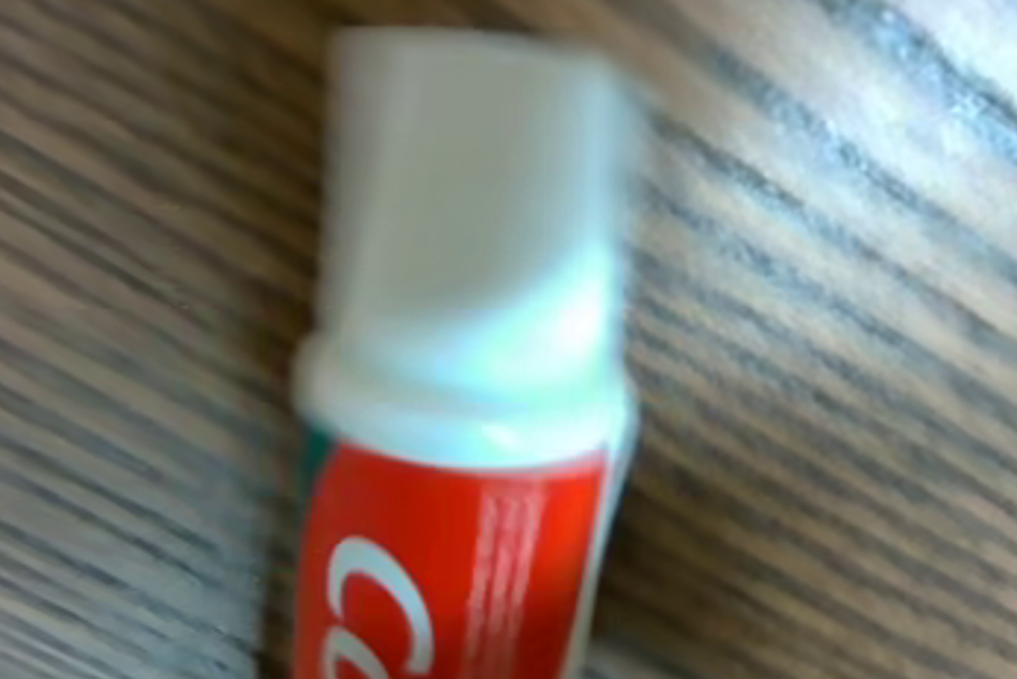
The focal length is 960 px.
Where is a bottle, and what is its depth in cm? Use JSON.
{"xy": [460, 374], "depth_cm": 6.6}
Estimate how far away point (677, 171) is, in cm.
6.9
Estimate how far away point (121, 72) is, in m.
0.067
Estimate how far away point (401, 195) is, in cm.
6.5
